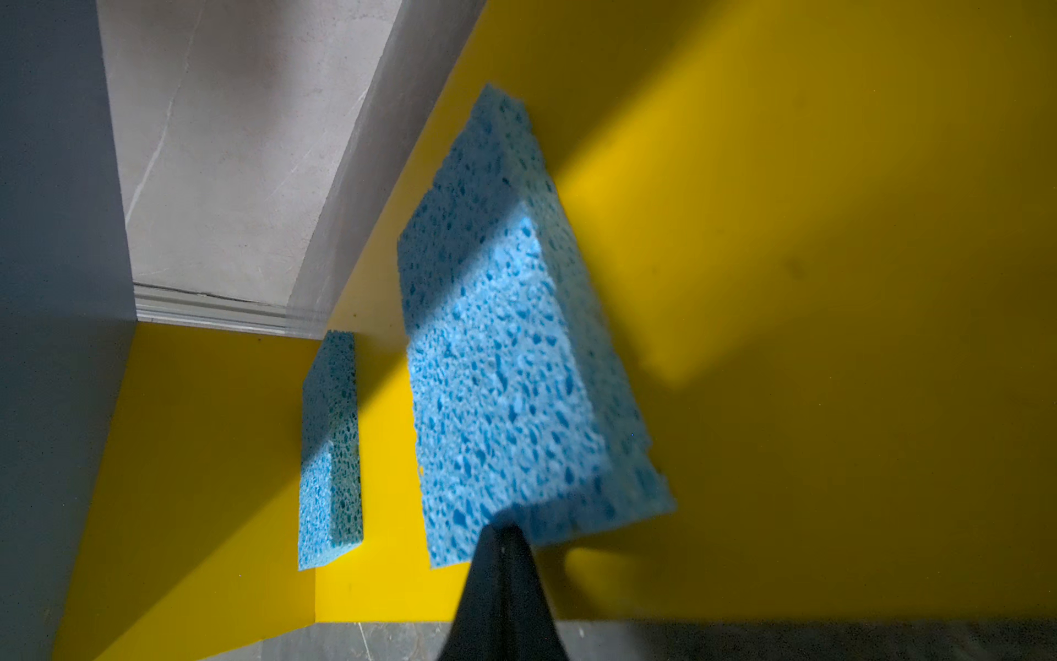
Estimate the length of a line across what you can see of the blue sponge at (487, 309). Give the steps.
Actual span: about 11.1 cm
Endpoints: (444, 160), (555, 542)
Span in pixels = sqrt((555 - 444)^2 + (542 - 160)^2) = 398 px
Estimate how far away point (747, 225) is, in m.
0.065
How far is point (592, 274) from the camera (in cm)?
9.0
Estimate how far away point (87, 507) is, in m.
0.205
